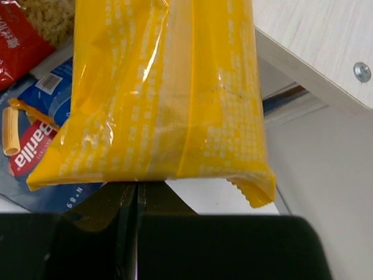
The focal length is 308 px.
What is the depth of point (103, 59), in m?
0.10
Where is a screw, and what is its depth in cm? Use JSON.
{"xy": [362, 72], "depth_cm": 16.9}
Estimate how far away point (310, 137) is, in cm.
46.4
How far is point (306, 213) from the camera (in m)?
0.53
